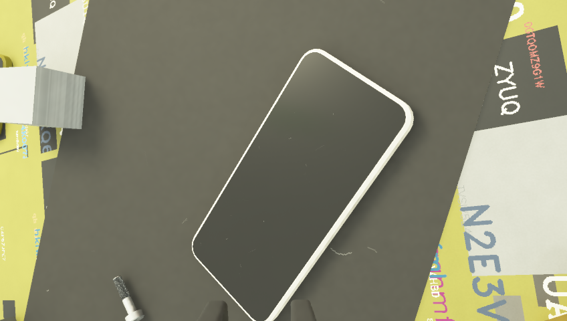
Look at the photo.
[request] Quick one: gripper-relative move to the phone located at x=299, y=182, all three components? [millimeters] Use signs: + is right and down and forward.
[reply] +15, -12, +97
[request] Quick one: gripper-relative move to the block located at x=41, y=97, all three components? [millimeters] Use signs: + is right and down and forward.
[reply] -162, -45, +183
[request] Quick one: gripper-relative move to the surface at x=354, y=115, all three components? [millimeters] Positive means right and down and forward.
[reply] +42, -48, +93
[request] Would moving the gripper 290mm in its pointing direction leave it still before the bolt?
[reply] No
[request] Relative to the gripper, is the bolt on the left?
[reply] Yes
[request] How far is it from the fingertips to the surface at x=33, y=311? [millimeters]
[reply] 302
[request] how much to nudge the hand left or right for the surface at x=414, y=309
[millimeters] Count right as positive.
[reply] +68
